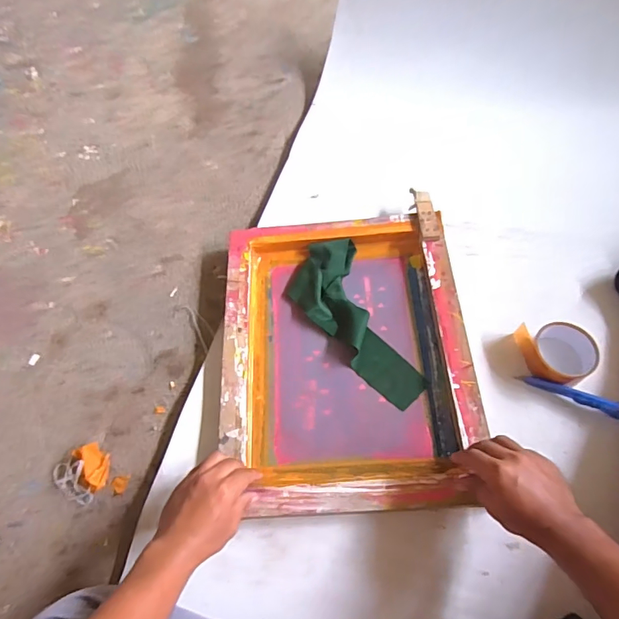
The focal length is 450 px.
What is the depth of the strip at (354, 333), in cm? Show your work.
Edge pixels: (312, 243), (399, 410)
Physical span ≈ 29.8 cm
Span in pixels = √((399 - 312)² + (410 - 243)²) = 188 px
Depth = focal length · physical span / span in pixels = 450 · 29.8 / 188 = 71.3 cm
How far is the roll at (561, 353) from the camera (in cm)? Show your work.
Edge pixels: (519, 352), (599, 352)
Physical span ≈ 11.5 cm
Span in pixels = 599 - 519 = 80 px
Depth = focal length · physical span / span in pixels = 450 · 11.5 / 80 = 64.7 cm
